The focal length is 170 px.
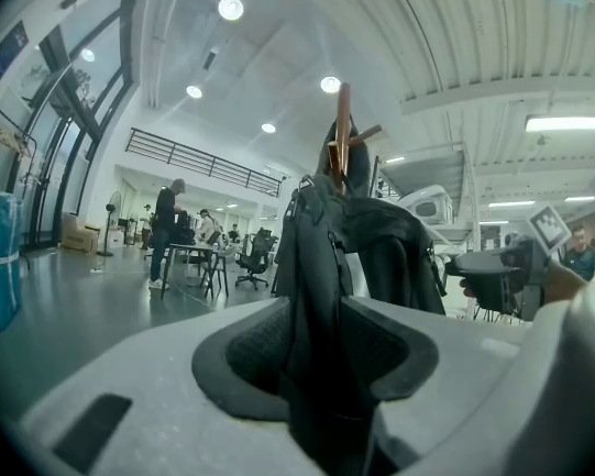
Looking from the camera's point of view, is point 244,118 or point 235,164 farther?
point 235,164

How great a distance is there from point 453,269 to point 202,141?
20.458 feet

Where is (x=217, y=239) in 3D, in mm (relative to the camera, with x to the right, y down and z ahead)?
(-1432, 39, 2854)

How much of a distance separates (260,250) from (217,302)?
1187mm

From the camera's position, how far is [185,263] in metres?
2.57

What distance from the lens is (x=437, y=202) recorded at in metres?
0.68

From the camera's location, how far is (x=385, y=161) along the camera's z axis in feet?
3.12

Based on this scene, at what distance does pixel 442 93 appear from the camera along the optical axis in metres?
0.90

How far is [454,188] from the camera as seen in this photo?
987mm

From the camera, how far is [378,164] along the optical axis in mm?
984

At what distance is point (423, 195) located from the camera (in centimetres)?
74.7

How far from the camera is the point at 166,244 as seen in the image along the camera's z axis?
2.11 m

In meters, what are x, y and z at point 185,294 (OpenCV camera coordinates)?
(-1.696, 0.874, 2.268)

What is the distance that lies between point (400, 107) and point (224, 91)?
471.6cm

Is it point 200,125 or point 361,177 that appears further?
point 200,125

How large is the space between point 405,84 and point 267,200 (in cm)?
576.9

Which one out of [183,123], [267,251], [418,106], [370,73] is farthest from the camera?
[183,123]
